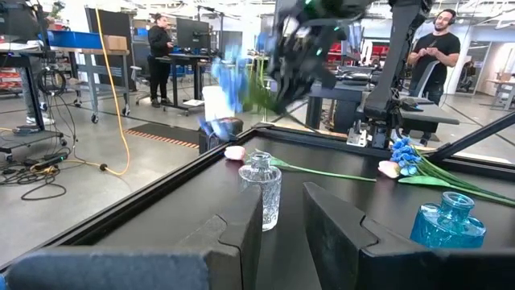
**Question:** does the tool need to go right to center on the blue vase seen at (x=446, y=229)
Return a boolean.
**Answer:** true

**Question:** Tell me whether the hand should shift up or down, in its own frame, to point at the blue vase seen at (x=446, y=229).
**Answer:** down

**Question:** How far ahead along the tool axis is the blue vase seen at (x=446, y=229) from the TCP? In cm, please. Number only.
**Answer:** 13.4

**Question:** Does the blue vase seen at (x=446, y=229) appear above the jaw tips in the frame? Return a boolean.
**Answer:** false

